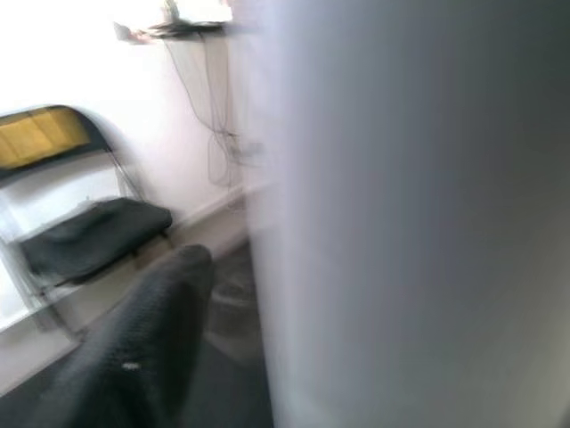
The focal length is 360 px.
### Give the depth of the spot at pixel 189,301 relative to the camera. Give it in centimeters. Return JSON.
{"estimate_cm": 7.7}

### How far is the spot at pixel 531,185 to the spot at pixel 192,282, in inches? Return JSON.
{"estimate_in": 2.6}

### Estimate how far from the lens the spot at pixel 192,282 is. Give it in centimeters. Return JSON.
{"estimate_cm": 8.0}

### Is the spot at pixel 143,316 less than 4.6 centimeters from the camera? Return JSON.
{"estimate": false}

